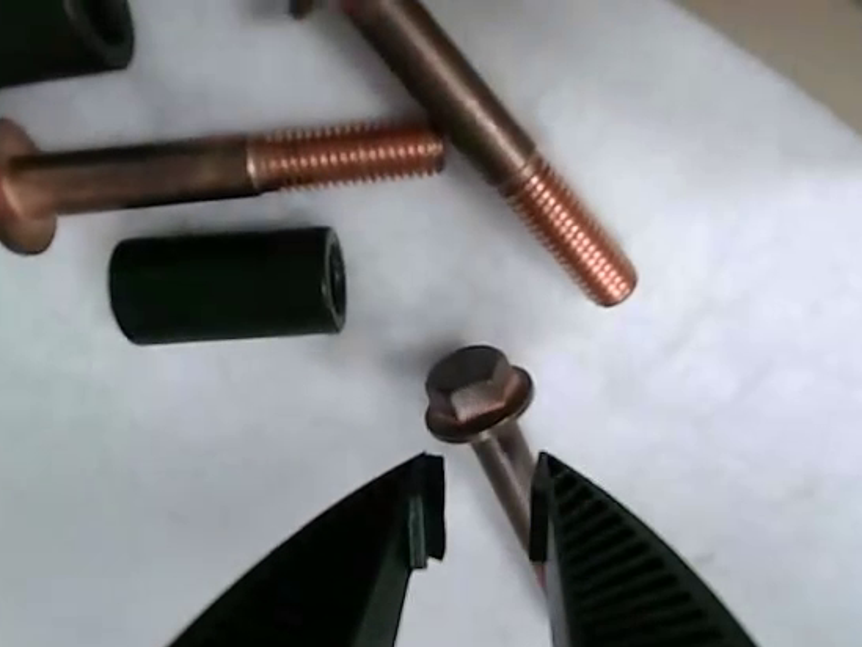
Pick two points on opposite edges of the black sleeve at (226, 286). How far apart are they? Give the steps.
Real span ≈ 1.9 cm
Edges: (223, 233), (230, 338)
Apparent span = √((230 − 223)² + (338 − 233)²) = 105 px
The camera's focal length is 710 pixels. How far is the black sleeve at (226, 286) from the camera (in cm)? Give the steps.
Distance = focal length × real span / apparent span = 710 × 1.9 / 105 = 12.8 cm
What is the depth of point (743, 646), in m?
0.085
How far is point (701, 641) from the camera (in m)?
0.086
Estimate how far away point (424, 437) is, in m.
0.157
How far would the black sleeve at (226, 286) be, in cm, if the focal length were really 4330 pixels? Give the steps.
Distance = focal length × real span / apparent span = 4330 × 1.9 / 105 = 78.4 cm
